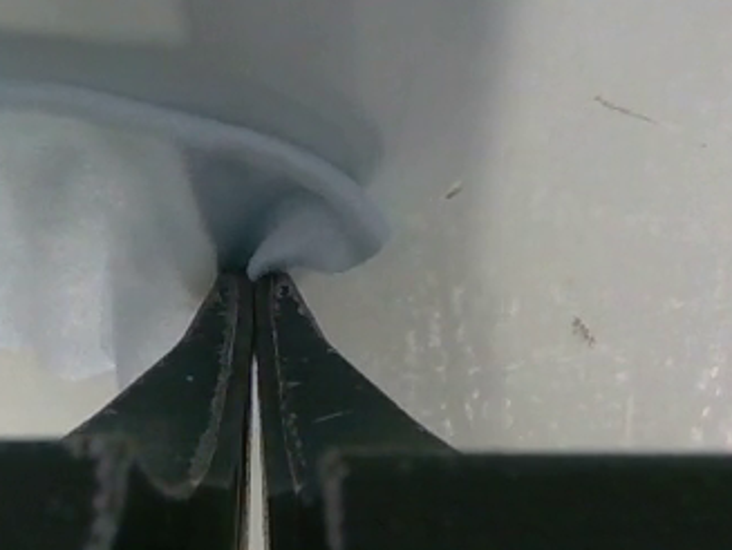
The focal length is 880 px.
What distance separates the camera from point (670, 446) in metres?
0.161

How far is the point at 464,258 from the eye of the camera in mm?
141

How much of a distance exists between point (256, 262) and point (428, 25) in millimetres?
49

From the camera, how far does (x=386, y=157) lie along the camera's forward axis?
0.131 metres

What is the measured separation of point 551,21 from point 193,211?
6.3 cm

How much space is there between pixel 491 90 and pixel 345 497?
95mm

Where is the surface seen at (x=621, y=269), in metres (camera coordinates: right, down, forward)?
(0.038, -0.001, 0.138)

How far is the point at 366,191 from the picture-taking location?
135mm

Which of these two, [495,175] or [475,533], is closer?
[475,533]

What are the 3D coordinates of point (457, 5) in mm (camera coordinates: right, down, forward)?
(12, -35, 114)

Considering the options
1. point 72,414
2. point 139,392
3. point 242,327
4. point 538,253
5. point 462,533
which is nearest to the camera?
point 462,533

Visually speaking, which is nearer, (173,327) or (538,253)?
(538,253)

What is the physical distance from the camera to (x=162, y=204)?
141 mm

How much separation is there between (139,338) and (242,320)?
5.2 cm

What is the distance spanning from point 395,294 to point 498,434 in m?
0.037

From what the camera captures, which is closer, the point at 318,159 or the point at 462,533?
the point at 462,533

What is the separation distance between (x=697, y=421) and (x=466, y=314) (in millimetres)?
43

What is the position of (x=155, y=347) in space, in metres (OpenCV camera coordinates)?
(-0.040, 0.014, 0.165)

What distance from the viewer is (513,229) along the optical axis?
136mm

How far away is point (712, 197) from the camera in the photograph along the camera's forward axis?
0.128 m

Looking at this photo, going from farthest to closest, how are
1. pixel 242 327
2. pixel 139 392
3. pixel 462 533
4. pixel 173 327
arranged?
pixel 173 327 > pixel 242 327 > pixel 139 392 > pixel 462 533

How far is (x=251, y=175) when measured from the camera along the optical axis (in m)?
0.135

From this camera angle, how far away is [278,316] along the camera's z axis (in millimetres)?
119
